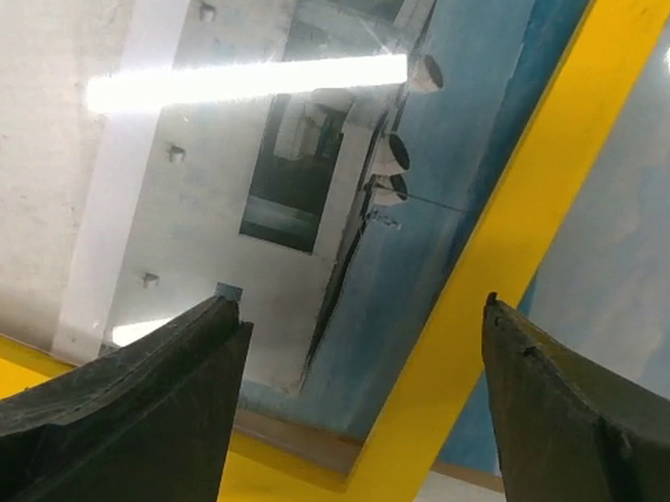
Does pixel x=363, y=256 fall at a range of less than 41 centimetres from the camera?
yes
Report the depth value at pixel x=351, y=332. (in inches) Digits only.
7.6
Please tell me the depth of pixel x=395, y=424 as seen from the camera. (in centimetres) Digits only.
17.9
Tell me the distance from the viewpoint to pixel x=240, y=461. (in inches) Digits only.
7.2
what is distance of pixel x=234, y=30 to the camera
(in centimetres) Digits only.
17.6
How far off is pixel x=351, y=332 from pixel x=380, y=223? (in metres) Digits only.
0.036
